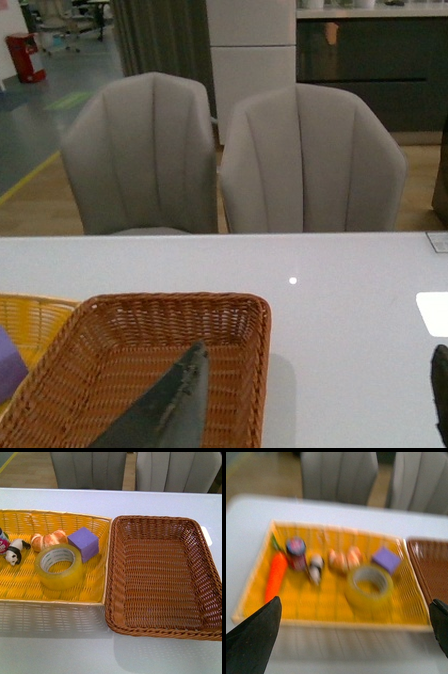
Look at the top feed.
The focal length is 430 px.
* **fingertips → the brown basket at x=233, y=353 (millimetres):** 431
